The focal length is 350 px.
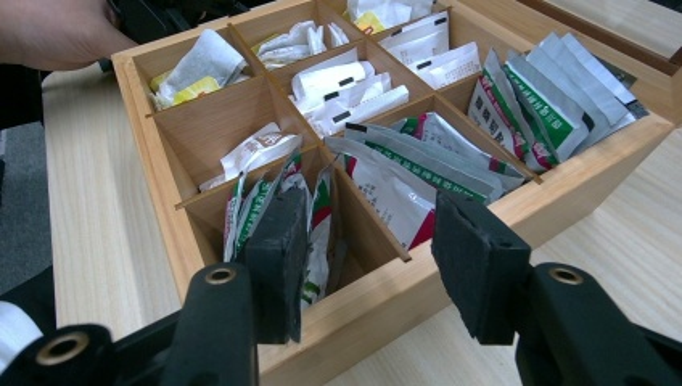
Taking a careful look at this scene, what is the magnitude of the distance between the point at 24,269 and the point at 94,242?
0.967 m

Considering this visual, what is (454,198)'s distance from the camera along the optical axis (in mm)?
93

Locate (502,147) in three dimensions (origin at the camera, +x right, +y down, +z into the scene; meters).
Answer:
(0.075, -0.021, 0.162)

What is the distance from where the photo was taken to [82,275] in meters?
0.216

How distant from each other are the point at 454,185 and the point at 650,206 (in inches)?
6.55

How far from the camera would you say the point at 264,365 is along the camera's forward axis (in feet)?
0.365

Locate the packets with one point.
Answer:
[254,209]

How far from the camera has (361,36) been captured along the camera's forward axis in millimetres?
227

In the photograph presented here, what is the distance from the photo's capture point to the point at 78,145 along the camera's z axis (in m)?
0.287

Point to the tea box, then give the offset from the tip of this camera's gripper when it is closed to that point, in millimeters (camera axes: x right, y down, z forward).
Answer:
[386,303], offset (8, 33, 13)

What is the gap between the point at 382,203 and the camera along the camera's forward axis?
0.171 metres

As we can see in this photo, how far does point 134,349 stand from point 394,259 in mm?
90

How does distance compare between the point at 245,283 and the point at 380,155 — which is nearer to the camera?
the point at 245,283

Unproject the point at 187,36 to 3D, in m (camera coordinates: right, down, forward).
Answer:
(-0.105, -0.108, 0.239)

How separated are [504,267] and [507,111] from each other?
0.122 m

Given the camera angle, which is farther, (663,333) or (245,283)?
(663,333)

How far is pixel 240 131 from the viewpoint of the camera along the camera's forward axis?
0.226 meters

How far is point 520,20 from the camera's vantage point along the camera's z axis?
0.217 meters

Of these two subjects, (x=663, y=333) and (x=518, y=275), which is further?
(x=663, y=333)
